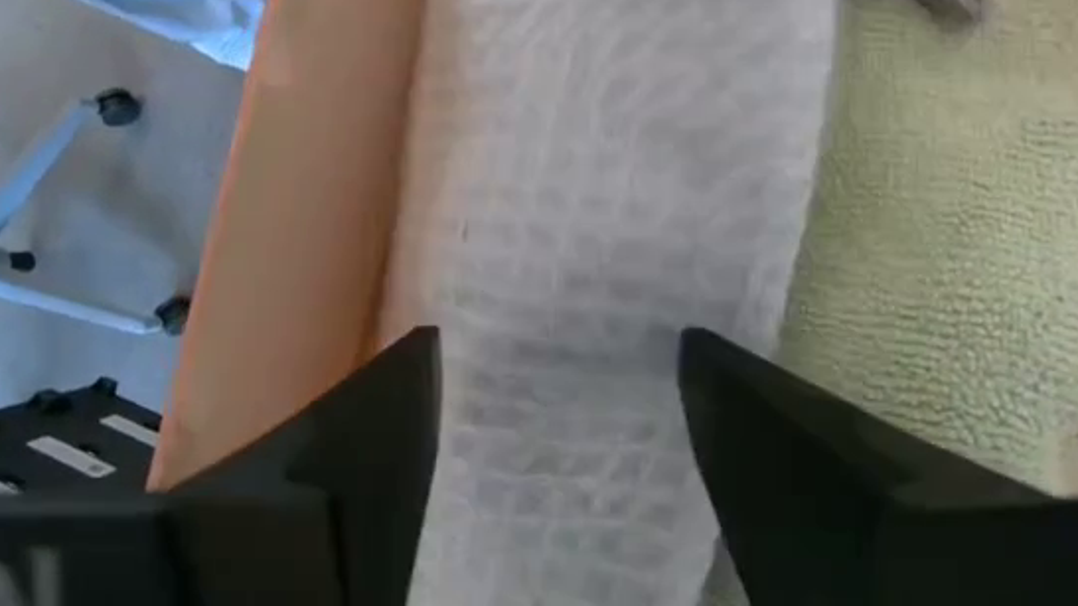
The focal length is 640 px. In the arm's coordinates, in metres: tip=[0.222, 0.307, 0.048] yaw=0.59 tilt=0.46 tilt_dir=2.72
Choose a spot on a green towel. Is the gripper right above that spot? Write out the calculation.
Green towel: pixel (970, 299)
Where the gripper would land: (580, 361)
Offset right in the picture ≈ 0.060 m
Offset up in the picture ≈ 0.012 m
Picture right, in the arm's axes = (cos(yaw), sin(yaw)) = (cos(0.59), sin(0.59)) = (0.831, 0.556)
Picture up, in the arm's axes = (-sin(yaw), cos(yaw)) = (-0.556, 0.831)
Move = offset right × picture right + offset up × picture up = 0.060 × (0.831, 0.556) + 0.012 × (-0.556, 0.831) = (0.043, 0.043) m
Goal = tip + move = (0.222, 0.307) + (0.043, 0.043) = (0.265, 0.350) m
Distance to move = √(0.043² + 0.043²) = 0.061 m
Lined up (within 0.02 m)? 0.061 ≥ 0.02, so no
